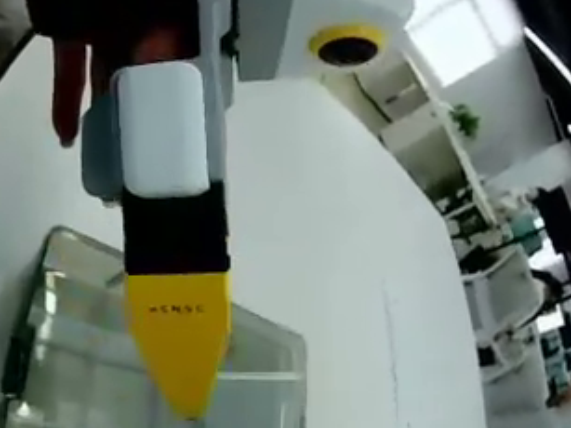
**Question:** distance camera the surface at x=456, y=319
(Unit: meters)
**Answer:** About 0.907 m.

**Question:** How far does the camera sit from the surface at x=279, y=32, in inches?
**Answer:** About 4.9 in.

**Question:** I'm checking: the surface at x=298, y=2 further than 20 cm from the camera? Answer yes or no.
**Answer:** No.

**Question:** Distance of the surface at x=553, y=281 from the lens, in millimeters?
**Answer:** About 1931 mm.

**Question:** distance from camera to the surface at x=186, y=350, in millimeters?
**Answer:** About 103 mm.

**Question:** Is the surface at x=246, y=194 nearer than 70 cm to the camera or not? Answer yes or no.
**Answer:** Yes.

